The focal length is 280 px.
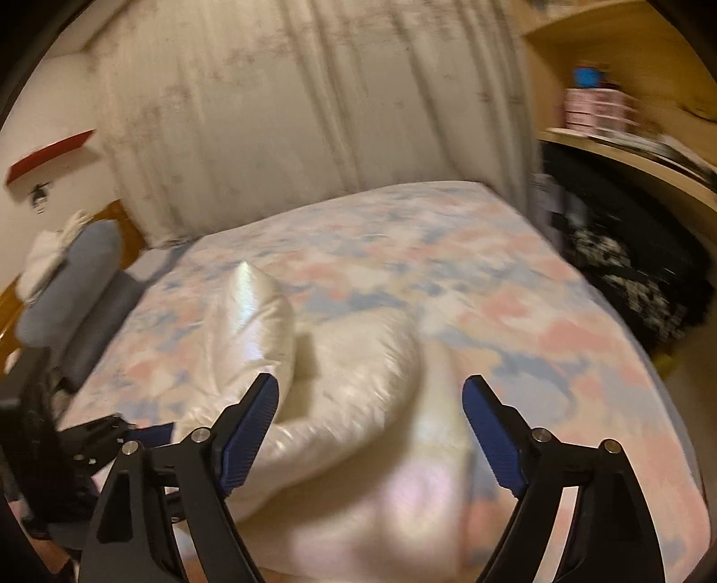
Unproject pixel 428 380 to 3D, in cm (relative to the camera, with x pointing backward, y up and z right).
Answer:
(-43.6, -12.9, 10.7)

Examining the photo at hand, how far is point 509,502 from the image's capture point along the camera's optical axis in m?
0.273

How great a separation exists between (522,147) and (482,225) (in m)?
0.807

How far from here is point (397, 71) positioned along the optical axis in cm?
107.9

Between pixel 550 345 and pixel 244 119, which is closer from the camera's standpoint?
pixel 550 345

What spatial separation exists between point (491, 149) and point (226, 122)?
1551 mm

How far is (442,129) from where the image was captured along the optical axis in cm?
123.1

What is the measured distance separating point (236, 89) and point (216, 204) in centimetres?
78.7

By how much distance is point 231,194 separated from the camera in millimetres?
1525

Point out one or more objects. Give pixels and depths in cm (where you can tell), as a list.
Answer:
- jacket [340, 395]
- bed [560, 337]: 48.3 cm
- curtain [291, 112]: 123.2 cm

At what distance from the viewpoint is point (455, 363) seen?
48.9 cm

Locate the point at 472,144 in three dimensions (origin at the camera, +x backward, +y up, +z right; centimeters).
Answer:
(-123.9, 87.0, 59.2)

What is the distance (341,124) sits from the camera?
128.1cm

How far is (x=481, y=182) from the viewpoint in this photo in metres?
1.372

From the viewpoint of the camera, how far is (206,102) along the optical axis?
44.59 inches

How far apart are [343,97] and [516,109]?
0.964 metres

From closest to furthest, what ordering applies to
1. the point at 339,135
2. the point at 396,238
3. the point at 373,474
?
the point at 373,474
the point at 396,238
the point at 339,135

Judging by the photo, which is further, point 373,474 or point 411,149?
point 411,149
